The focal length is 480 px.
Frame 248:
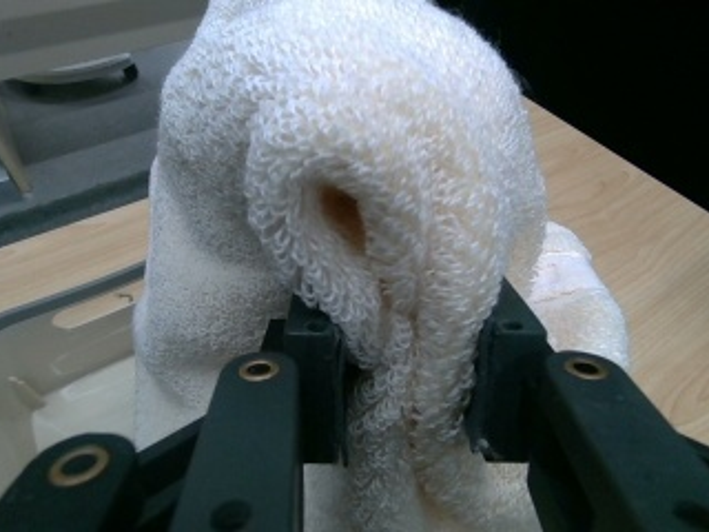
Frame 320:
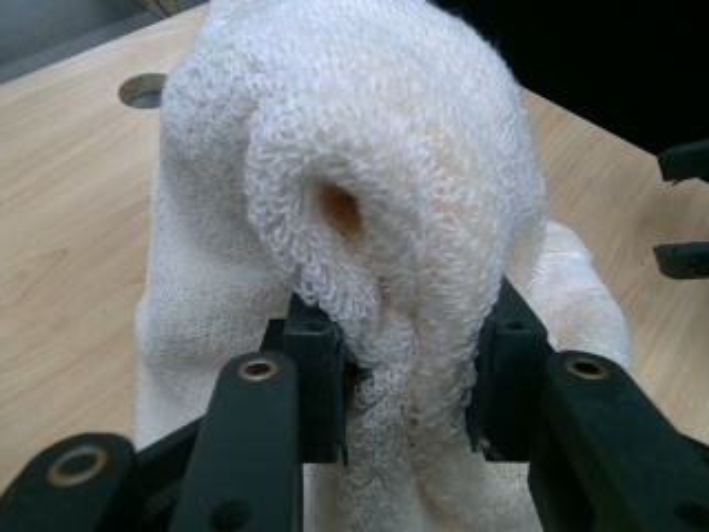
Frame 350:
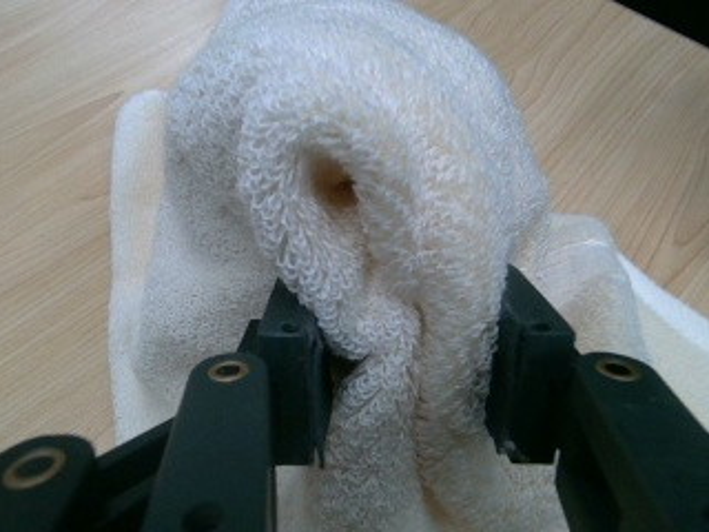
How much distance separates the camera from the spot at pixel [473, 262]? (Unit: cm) 7.6 centimetres
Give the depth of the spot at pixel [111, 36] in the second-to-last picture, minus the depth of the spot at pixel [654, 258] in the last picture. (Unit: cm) 120.2 centimetres
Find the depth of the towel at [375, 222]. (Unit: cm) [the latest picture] 7.6 centimetres
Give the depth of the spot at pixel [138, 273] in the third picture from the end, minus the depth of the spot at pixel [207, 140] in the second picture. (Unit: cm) 26.5 centimetres
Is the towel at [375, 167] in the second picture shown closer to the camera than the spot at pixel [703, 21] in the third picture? yes
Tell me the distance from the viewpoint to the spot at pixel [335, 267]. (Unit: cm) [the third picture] 8.0 centimetres
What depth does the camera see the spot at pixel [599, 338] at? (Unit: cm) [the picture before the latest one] 12.7 centimetres
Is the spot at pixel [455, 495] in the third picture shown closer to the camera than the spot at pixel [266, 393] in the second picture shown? no
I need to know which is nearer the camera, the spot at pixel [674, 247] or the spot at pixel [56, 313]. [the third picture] the spot at pixel [56, 313]
